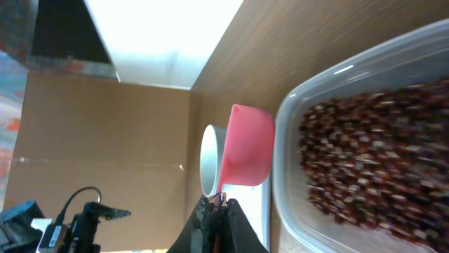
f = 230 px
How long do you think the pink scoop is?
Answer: roughly 0.042 meters
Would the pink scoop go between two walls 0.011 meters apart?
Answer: no
